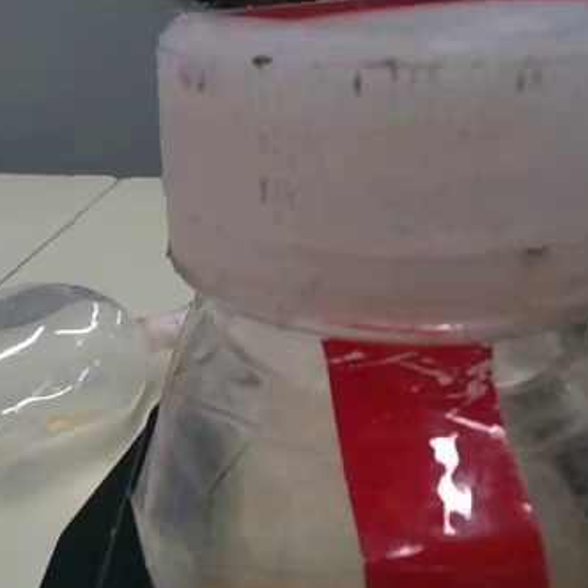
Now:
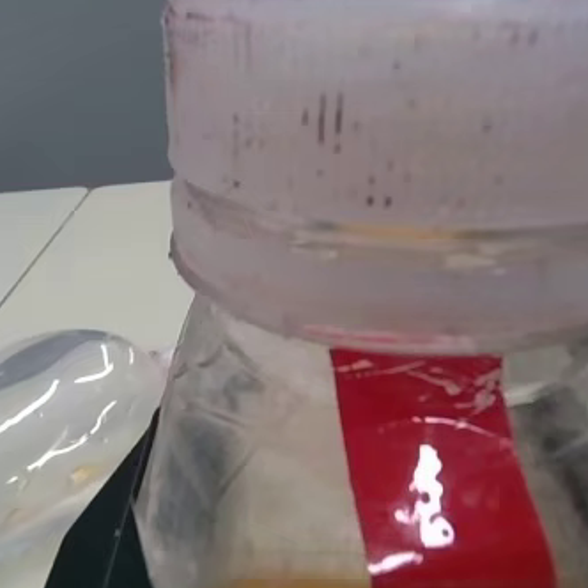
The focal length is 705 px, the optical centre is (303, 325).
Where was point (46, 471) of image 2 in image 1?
[24, 417]
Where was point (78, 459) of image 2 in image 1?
[57, 409]
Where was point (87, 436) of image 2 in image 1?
[68, 389]
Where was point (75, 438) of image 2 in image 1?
[55, 389]
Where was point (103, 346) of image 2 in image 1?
[95, 305]
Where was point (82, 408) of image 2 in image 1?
[64, 360]
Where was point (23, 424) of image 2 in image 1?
[5, 366]
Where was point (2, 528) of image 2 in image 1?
out of view
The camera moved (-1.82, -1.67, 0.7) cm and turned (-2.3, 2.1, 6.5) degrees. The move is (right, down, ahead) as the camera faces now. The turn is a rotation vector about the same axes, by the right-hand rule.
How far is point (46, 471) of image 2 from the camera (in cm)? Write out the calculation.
Same point in image 1: (24, 417)
Lens distortion: small
Corrected for the turn = (24, 417) rotated by (2.3, -2.1, -6.5) degrees = (6, 422)
Disparity in y = 422 - 471 = -49 px
Pixels from centre = 422 - 325 = 97 px
Depth = (focal length · move down - pixels from centre · move ahead) / disparity = (705 · (-1.67) - 97 · 0.7) / (-49) = (-1177.35 - 67.9) / (-49) = -1245.25 / (-49) = 25.4 cm
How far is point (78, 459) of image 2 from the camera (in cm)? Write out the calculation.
Same point in image 1: (57, 409)
Lens distortion: small
Corrected for the turn = (57, 409) rotated by (2.3, -2.1, -6.5) degrees = (39, 410)
Disparity in y = 410 - 459 = -49 px
Pixels from centre = 410 - 325 = 85 px
Depth = (focal length · move down - pixels from centre · move ahead) / disparity = (705 · (-1.67) - 85 · 0.7) / (-49) = (-1177.35 - 59.5) / (-49) = -1236.85 / (-49) = 25.2 cm
